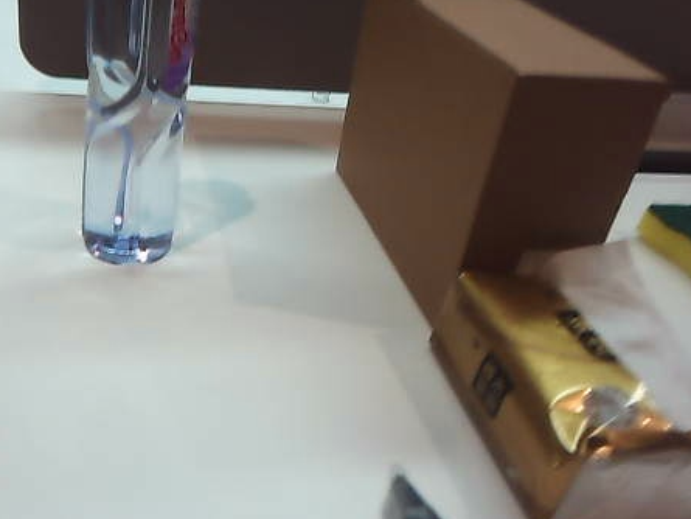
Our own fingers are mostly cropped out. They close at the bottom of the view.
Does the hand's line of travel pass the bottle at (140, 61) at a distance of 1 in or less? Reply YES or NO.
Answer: NO
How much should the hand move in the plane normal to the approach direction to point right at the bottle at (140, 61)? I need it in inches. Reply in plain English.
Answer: The alignment correction needed for the bottle at (140, 61) in the gripper's own frame is 2.2 in left and 1.5 in down.
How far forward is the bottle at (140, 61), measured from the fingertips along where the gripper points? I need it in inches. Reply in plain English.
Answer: The along-axis distance from the fingertips to the bottle at (140, 61) works out to 13.1 in.
